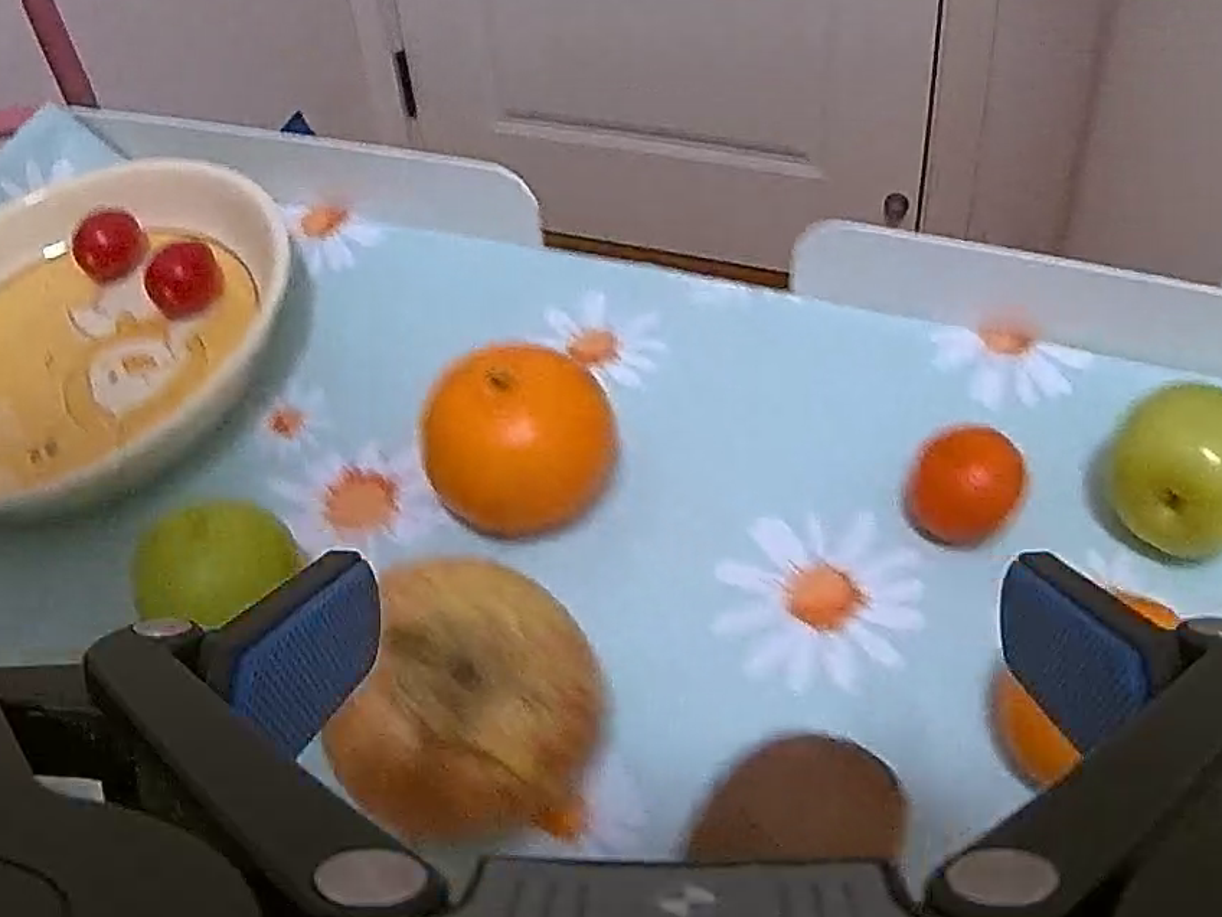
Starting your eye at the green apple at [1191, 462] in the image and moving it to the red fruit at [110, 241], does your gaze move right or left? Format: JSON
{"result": "left"}
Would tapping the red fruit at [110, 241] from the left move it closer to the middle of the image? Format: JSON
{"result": "yes"}
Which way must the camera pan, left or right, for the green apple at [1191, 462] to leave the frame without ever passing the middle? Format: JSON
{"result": "left"}
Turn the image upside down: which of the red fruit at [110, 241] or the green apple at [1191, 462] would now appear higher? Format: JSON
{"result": "the green apple"}
